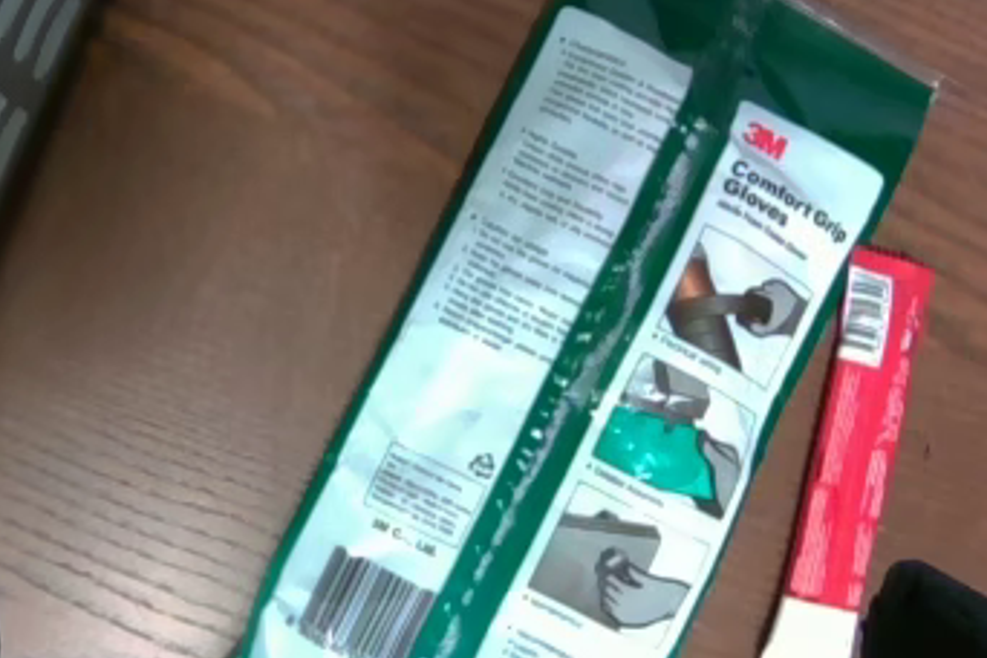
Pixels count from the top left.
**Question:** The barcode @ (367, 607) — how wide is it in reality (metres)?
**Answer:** 0.036m

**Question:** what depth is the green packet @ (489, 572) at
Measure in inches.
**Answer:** 12.0in

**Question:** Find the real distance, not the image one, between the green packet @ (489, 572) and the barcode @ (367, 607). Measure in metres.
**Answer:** 0.041m

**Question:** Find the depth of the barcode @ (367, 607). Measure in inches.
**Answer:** 11.9in

